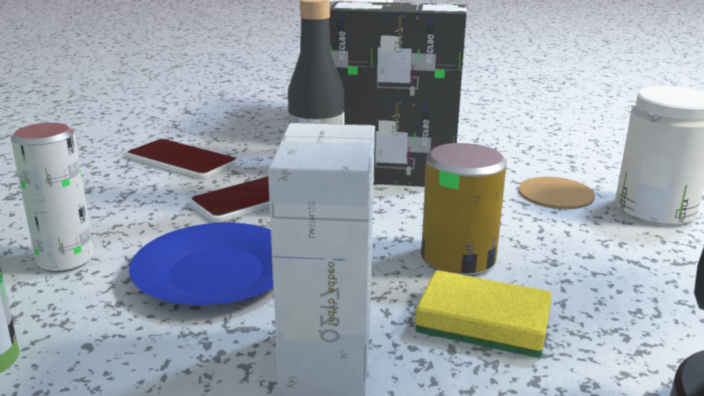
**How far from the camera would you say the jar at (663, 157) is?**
Approximately 734mm.

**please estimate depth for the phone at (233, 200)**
Approximately 798mm.

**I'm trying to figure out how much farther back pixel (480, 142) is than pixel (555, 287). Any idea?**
Approximately 357mm.

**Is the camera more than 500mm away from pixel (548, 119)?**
Yes.

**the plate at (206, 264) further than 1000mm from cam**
No.

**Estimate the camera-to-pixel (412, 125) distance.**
Approximately 828mm.

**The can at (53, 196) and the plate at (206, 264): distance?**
Approximately 151mm.

